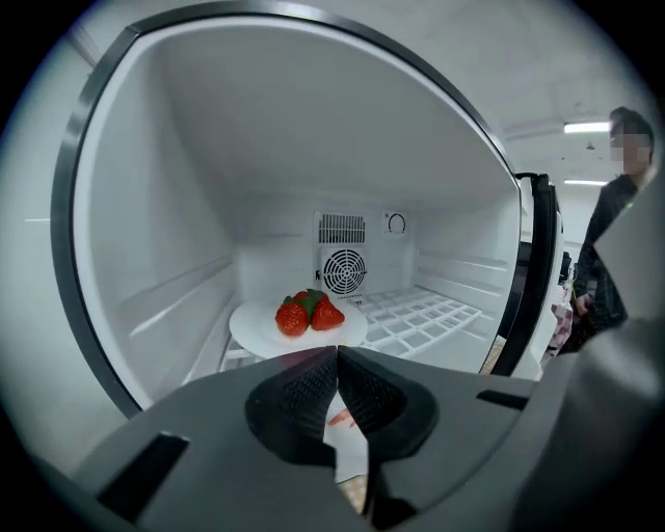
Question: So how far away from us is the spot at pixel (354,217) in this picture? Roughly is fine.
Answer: around 11 inches

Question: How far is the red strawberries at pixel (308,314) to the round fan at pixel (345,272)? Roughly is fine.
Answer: around 5 inches

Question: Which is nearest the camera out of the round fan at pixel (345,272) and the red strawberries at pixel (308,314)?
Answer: the red strawberries

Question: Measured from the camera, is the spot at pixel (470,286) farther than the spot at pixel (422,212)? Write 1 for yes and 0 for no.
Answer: 0

